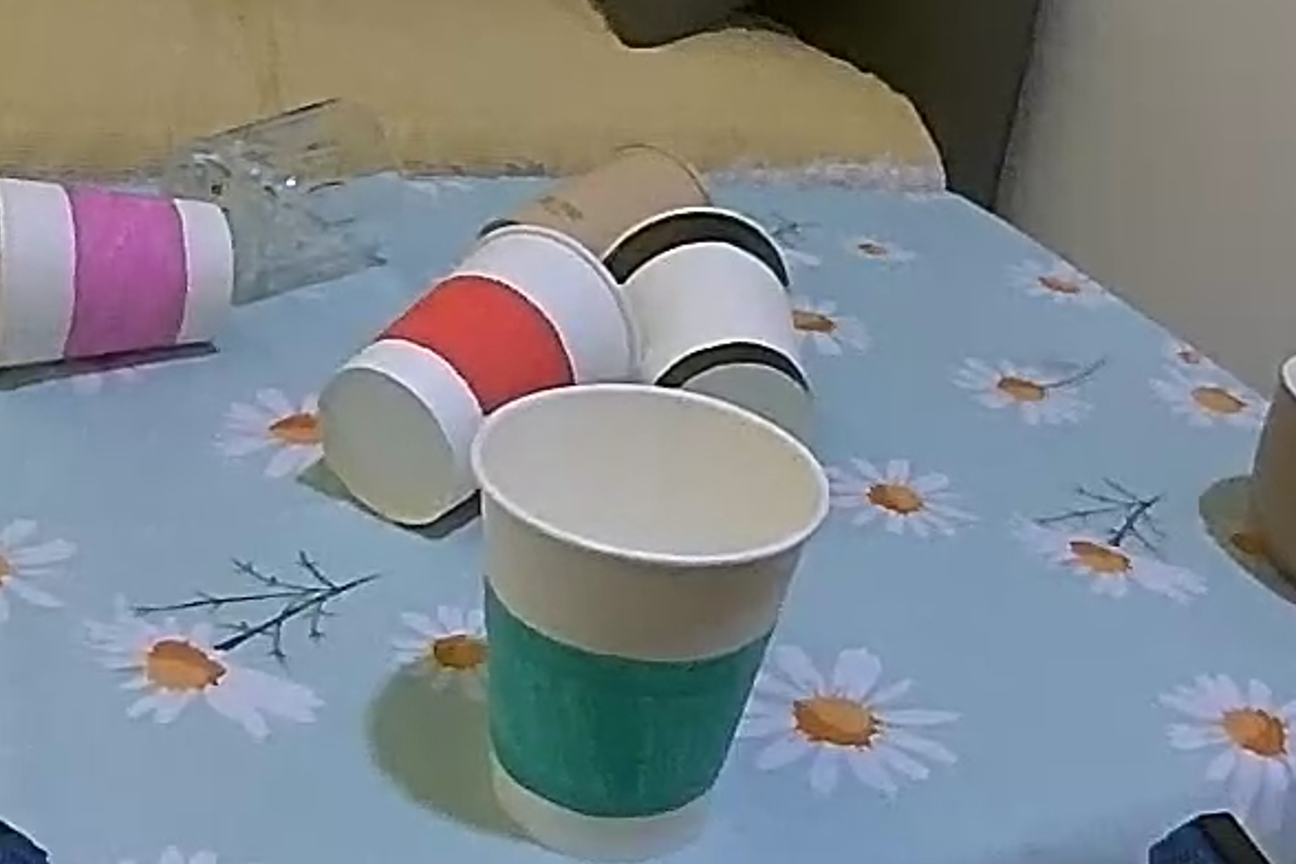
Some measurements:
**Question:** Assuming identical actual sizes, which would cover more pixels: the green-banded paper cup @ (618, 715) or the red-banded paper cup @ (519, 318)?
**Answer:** the green-banded paper cup

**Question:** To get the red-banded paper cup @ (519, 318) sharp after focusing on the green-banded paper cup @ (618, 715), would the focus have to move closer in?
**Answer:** no

